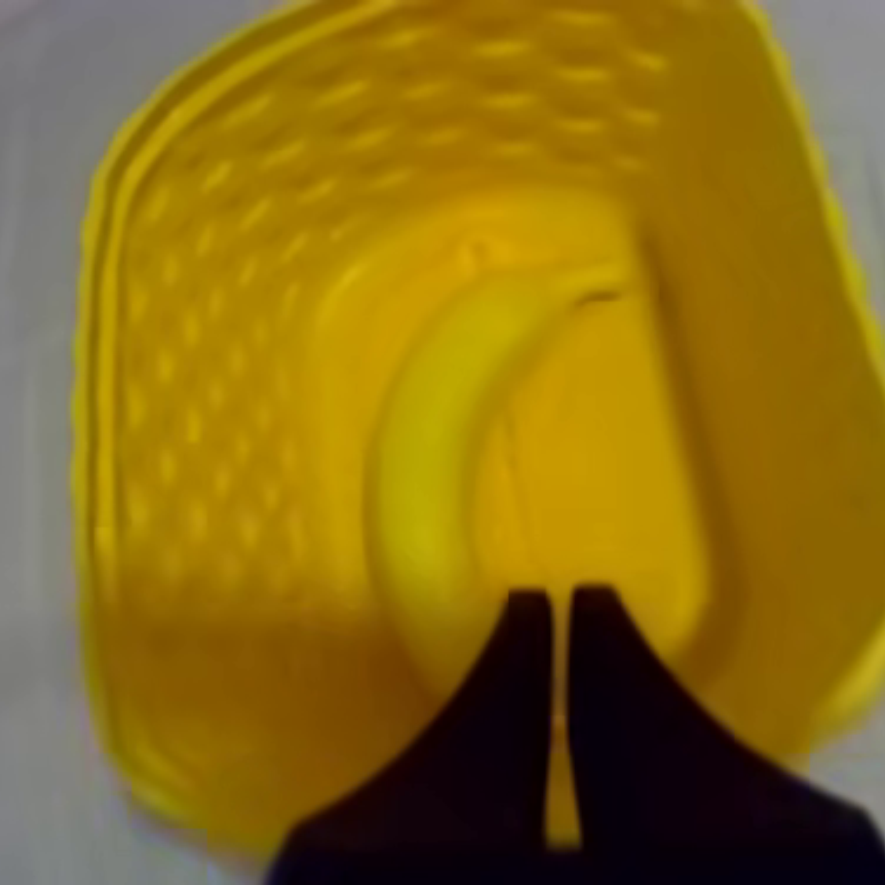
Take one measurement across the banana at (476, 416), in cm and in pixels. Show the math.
Actual size ≈ 12.8 cm
Edges: (394, 623), (534, 273)
Apparent size = √((534 − 394)² + (623 − 273)²) = 377 px
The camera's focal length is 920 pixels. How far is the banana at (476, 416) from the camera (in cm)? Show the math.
Depth = focal length × actual size ÷ apparent size = 920 × 12.8 ÷ 377 = 31.2 cm
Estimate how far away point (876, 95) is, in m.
0.325
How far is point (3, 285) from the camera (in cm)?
38.2
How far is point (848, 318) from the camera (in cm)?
19.4
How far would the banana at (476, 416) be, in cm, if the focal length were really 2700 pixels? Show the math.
Depth = focal length × actual size ÷ apparent size = 2700 × 12.8 ÷ 377 = 91.7 cm
